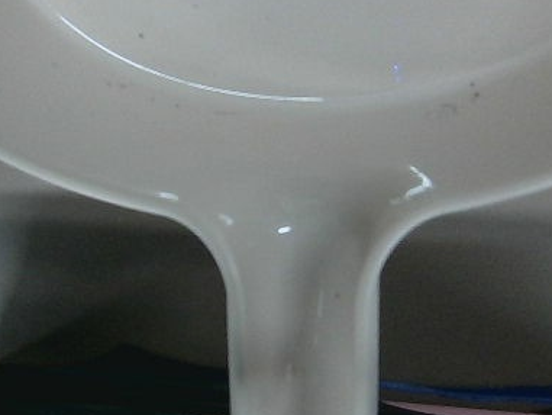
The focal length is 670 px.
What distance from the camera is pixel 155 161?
17.9cm

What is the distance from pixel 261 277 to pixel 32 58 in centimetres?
8.6

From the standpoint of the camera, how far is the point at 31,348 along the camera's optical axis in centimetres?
28.0

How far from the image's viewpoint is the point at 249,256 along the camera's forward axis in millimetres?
167

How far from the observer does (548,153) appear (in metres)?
0.18

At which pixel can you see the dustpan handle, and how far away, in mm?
(304, 369), 164 mm

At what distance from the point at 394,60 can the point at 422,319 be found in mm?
103

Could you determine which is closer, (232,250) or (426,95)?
(232,250)

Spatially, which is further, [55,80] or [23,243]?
[23,243]

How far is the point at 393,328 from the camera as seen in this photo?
252 mm

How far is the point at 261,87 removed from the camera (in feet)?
0.63

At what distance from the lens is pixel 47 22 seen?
7.30 inches

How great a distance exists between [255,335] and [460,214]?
9.6 centimetres

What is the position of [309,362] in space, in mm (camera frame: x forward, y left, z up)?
(165, -8, -38)

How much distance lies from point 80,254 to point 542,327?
0.566 feet

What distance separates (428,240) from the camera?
0.23 m

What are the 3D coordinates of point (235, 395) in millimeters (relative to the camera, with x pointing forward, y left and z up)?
(165, 10, -47)
